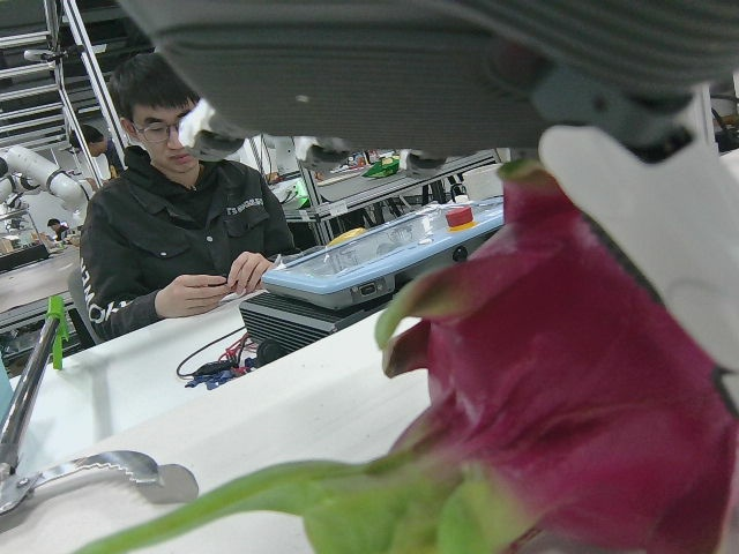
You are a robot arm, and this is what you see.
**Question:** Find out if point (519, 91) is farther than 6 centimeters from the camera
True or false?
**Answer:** True

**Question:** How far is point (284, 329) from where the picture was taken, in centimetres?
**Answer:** 59.7 centimeters

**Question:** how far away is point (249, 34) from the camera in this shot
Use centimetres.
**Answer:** 8.0 centimeters

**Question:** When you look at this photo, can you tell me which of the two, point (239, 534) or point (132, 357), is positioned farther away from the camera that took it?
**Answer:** Point (132, 357)

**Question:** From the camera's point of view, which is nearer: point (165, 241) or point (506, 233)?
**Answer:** Point (506, 233)

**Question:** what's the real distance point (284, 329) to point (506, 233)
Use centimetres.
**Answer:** 46.2 centimeters

